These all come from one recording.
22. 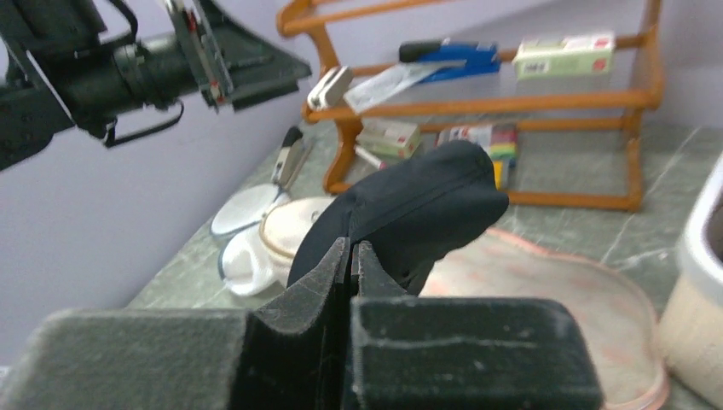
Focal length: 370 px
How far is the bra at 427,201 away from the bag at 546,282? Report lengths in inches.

around 15.0 inches

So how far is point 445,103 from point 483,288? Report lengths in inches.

around 10.1 inches

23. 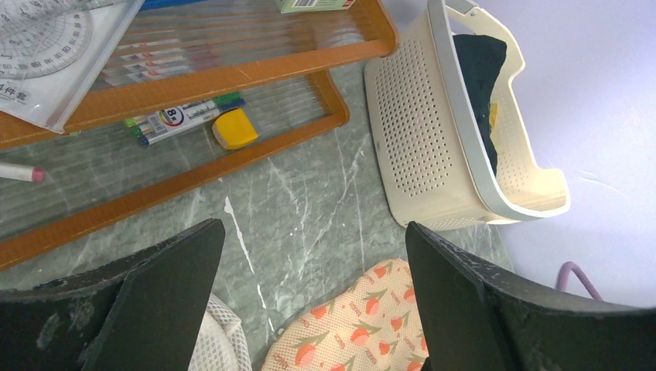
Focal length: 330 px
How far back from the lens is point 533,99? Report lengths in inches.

around 28.1 inches

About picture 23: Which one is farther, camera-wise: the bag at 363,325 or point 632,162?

point 632,162

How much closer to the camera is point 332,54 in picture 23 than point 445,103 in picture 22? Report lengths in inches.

6.1 inches

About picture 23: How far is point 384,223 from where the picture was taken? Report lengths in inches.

around 22.0 inches

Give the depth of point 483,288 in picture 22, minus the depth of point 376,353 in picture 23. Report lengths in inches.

2.7 inches

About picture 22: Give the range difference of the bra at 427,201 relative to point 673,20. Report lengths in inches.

around -12.8 inches

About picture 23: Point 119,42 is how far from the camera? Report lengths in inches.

around 9.3 inches

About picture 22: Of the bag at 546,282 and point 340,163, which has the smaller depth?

the bag at 546,282

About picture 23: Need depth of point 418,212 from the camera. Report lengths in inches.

around 20.5 inches

